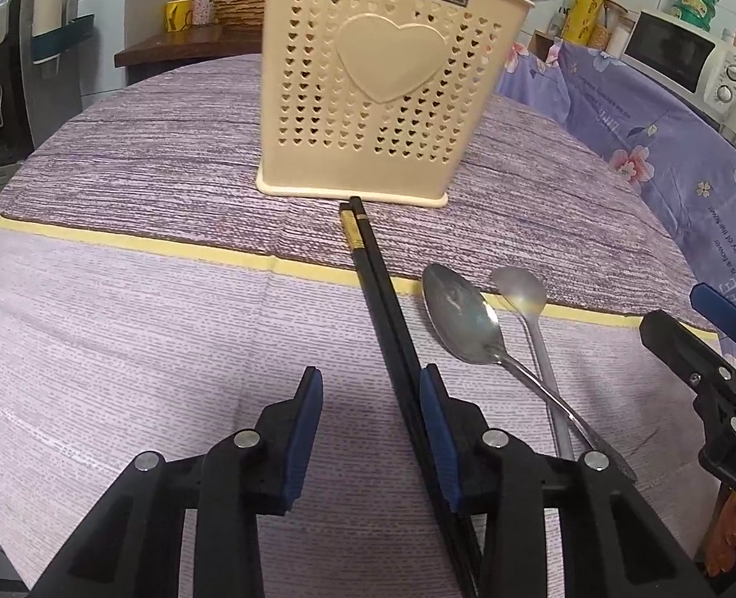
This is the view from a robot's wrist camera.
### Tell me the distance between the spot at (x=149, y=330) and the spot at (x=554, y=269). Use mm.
246

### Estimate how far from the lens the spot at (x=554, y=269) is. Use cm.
21.6

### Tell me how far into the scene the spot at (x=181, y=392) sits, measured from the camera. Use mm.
119

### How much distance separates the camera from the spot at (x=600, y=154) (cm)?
70.2

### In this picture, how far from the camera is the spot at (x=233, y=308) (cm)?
14.9

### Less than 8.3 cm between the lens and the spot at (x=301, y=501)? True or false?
false

